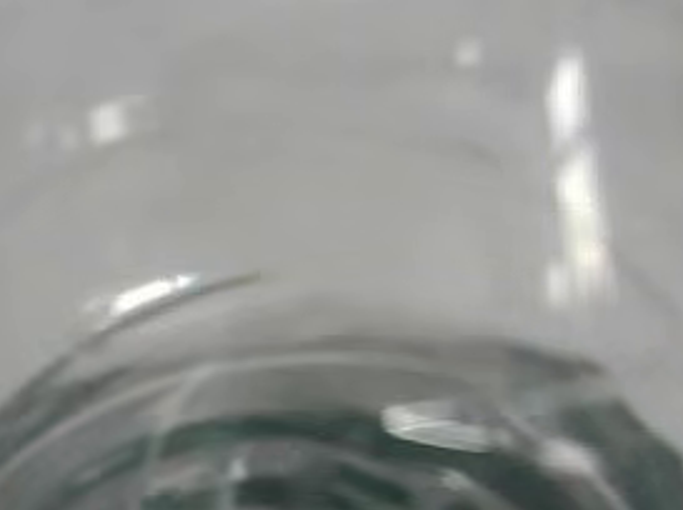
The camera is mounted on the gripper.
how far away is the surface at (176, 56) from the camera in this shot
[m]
Looks like 0.39m.

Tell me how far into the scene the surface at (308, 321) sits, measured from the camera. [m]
I'd estimate 0.28m.

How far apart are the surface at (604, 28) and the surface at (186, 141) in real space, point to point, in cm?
17cm or so.

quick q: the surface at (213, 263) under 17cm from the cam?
no

